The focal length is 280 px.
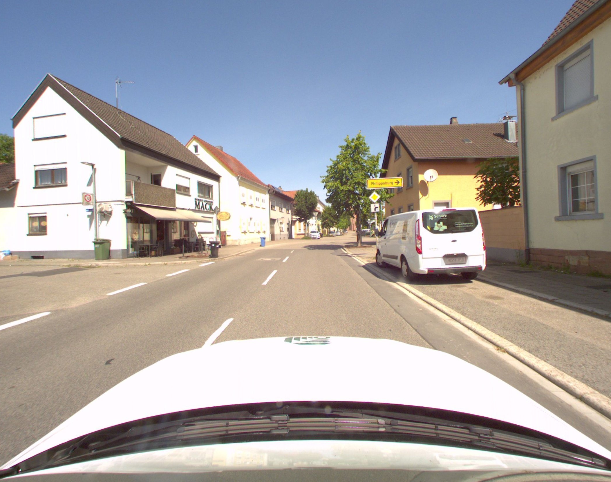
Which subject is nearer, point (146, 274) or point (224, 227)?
point (146, 274)

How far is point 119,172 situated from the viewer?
14919 mm

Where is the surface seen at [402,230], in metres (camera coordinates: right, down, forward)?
(2.82, -0.32, 8.26)

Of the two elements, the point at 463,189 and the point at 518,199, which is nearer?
the point at 518,199

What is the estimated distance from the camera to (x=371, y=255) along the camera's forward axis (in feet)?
51.1

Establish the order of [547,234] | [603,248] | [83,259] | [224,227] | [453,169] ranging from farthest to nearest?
1. [224,227]
2. [453,169]
3. [83,259]
4. [547,234]
5. [603,248]

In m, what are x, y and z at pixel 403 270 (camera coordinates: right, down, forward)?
(2.82, 0.84, 8.22)

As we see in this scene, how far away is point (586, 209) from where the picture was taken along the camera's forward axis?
25.8 feet

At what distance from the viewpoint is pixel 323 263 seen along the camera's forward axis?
43.3 ft

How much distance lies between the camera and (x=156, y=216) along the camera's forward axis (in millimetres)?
15471

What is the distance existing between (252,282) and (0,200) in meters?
19.1

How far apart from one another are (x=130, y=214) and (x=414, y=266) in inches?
602

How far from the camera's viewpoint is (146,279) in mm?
9233

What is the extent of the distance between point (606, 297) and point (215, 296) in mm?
7959

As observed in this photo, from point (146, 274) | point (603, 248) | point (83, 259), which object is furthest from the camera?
point (83, 259)

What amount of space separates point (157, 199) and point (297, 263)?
989cm

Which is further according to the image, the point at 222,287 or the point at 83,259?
the point at 83,259

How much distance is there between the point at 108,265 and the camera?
12625 mm

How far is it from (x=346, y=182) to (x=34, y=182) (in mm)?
19539

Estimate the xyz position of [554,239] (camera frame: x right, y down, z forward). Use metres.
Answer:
(7.56, -0.07, 8.61)

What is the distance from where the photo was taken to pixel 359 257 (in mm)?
15019

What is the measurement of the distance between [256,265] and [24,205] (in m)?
14.9

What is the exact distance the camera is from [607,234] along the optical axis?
7.06m
